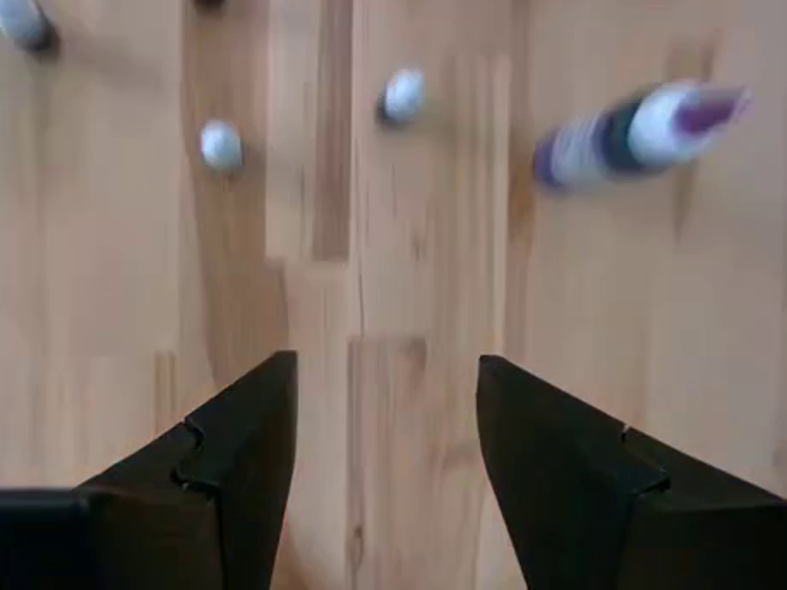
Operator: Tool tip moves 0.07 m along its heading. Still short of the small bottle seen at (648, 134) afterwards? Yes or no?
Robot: Yes
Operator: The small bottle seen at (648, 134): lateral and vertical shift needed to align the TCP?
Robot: 0.110 m to the right / 0.037 m up
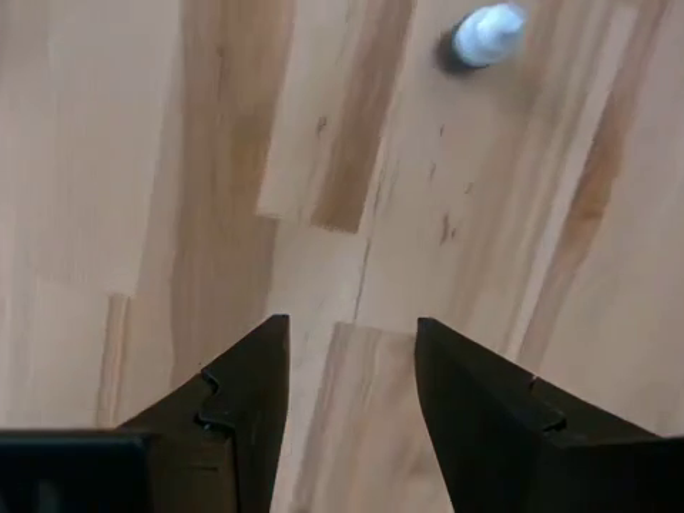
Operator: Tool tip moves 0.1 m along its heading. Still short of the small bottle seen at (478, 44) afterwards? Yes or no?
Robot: No
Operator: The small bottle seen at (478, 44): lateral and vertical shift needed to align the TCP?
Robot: 0.042 m to the right / 0.071 m up
